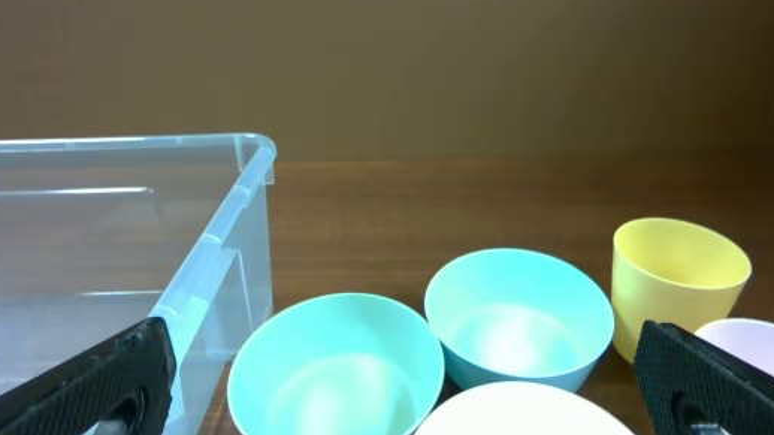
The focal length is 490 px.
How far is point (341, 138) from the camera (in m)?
0.627
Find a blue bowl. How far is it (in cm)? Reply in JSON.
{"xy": [519, 314], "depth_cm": 36.6}
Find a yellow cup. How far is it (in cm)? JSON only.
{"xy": [682, 266], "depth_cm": 33.8}
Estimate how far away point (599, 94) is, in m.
0.621
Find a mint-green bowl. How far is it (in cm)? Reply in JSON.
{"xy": [336, 375], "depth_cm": 31.6}
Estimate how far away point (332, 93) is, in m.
0.601
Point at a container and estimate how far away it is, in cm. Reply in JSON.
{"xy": [108, 227], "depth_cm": 36.4}
